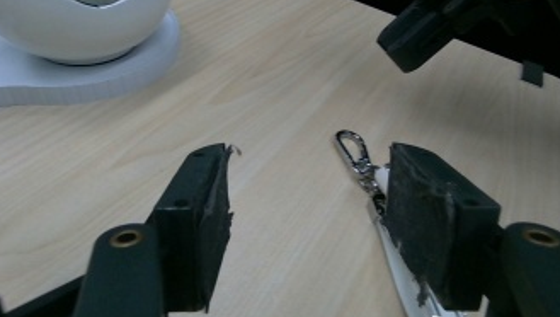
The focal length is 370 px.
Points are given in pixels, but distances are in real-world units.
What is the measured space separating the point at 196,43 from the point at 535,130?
0.995ft

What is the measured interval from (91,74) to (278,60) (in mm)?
154

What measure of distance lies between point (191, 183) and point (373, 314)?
0.459 ft

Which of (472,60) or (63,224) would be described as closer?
(63,224)

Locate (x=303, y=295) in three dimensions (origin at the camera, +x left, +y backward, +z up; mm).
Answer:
(-12, -185, -68)

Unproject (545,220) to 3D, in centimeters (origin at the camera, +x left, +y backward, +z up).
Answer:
(-17.4, -24.2, -4.1)

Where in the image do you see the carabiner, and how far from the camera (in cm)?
(353, 152), 26.0 cm

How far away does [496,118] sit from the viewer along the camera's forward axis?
0.31 meters

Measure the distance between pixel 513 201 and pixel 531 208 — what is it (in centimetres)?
1.2

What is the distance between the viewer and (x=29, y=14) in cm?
20.8

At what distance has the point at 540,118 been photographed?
1.056ft

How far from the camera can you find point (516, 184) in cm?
26.1

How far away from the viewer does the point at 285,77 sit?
12.36 inches

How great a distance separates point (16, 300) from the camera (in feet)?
0.54

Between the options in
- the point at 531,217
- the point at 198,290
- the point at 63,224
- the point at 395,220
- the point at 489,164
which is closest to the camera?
the point at 198,290

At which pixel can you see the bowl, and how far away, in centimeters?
[63, 21], 21.4 centimeters

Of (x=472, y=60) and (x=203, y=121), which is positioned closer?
(x=203, y=121)

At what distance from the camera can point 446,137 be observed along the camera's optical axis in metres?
0.29

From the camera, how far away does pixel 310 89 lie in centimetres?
30.6
